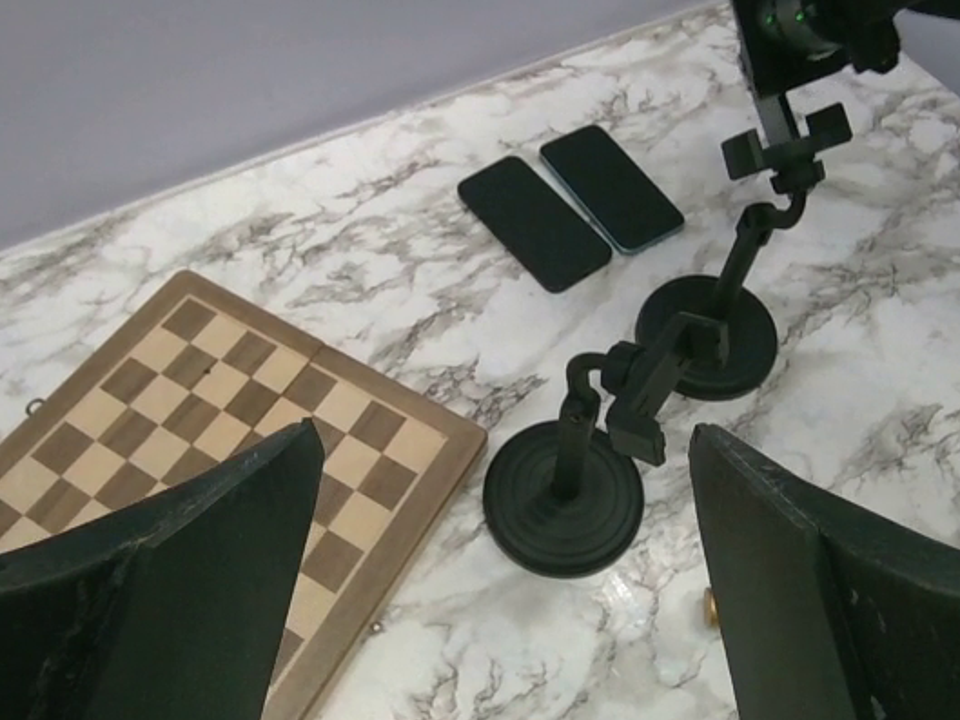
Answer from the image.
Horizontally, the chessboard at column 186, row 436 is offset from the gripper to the left.
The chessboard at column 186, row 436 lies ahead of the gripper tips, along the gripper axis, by 7.5in.
